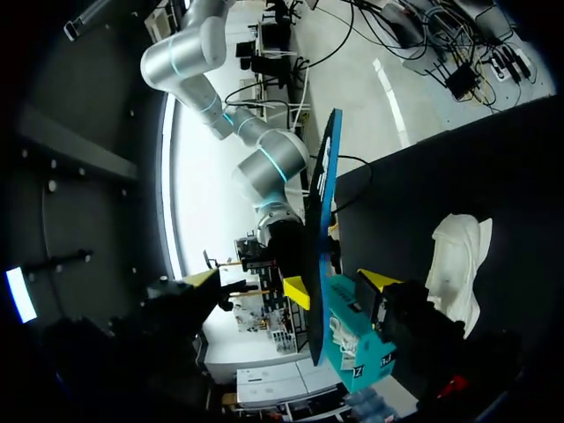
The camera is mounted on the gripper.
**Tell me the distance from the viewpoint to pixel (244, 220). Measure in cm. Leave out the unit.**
303.4

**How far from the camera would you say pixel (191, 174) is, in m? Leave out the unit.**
2.861

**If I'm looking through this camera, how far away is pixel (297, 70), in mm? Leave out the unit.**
2591

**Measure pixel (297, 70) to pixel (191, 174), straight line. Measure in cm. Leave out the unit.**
260.0

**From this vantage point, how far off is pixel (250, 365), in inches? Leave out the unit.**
92.8

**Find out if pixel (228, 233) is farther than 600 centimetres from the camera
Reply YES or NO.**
NO

